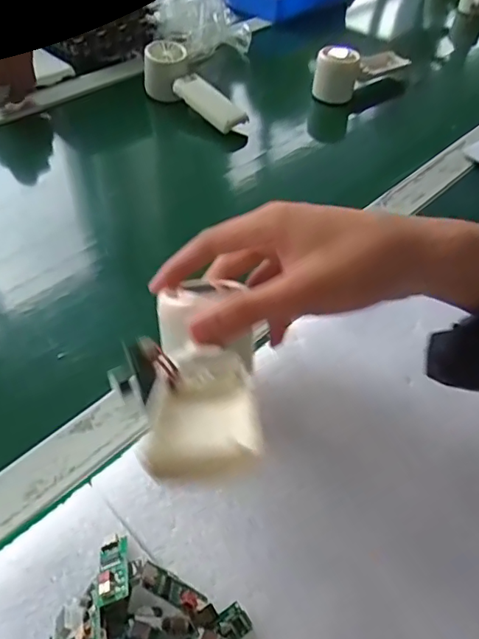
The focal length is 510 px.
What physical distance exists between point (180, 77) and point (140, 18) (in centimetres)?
22.1

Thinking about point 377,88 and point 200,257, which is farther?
point 377,88

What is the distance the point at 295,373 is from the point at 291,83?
1.072 m

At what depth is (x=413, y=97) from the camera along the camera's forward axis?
1114 millimetres

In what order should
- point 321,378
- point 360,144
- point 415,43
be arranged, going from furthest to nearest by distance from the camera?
point 415,43, point 360,144, point 321,378

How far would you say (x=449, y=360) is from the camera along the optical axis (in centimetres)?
27.6

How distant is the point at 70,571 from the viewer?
10.29 inches

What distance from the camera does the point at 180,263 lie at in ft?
1.003

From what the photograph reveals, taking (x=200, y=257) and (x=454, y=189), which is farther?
(x=454, y=189)

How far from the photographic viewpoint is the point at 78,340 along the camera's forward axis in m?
0.406

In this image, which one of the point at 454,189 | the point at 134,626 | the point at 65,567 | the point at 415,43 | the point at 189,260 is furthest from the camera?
the point at 415,43

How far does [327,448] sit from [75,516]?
0.151m

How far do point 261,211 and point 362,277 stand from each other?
70 millimetres

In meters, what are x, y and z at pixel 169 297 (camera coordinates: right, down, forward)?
(-0.040, -0.013, 0.295)

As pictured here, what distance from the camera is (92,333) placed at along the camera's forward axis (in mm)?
414

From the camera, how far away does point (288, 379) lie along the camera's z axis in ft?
1.151

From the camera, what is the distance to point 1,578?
10.10 inches

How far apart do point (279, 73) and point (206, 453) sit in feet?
4.075

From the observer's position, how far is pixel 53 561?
264 millimetres

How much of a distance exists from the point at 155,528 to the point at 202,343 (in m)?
0.103

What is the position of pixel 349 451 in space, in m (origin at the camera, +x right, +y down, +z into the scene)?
(0.068, 0.081, 0.317)

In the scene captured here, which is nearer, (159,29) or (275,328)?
(275,328)

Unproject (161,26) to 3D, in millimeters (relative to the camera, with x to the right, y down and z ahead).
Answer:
(-121, -452, 791)
